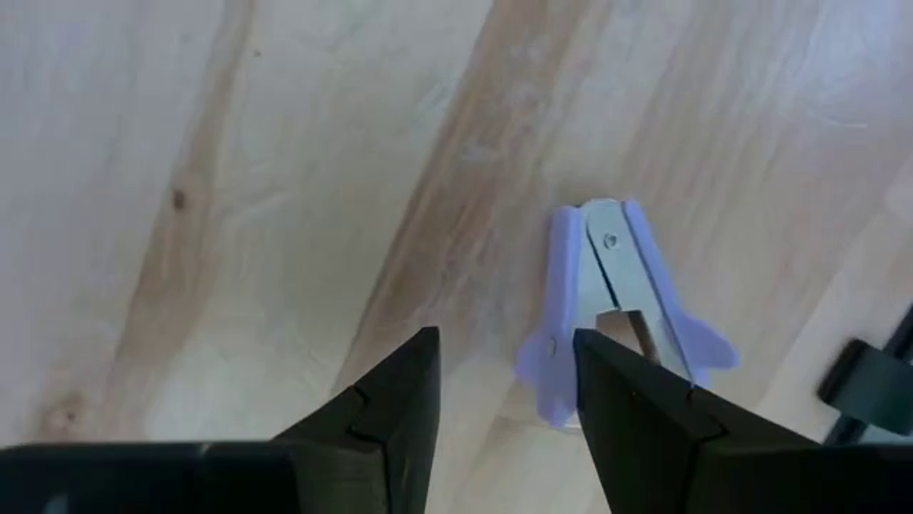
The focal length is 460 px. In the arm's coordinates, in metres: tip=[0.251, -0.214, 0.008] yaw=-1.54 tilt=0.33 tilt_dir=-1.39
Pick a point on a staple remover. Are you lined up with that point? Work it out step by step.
Staple remover: at (615, 303)
Going straight down, the gripper lands at: (487, 327)
Offset right in the picture ≈ 0.027 m
Offset up in the picture ≈ 0.008 m
Picture right, in the arm's axes = (cos(yaw), sin(yaw)) = (cos(-1.54), sin(-1.54)) = (0.031, -1.000)
Picture up, in the arm's axes = (-sin(yaw), cos(yaw)) = (1.000, 0.031)
Move = offset right × picture right + offset up × picture up = 0.027 × (0.031, -1.000) + 0.008 × (1.000, 0.031) = (0.009, -0.027) m
Target = tip + move = (0.251, -0.214) + (0.009, -0.027) = (0.260, -0.241) m
Distance to move = √(0.009² + (-0.027)²) = 0.028 m
Lined up (within 0.02 m)? 0.028 ≥ 0.02, so no
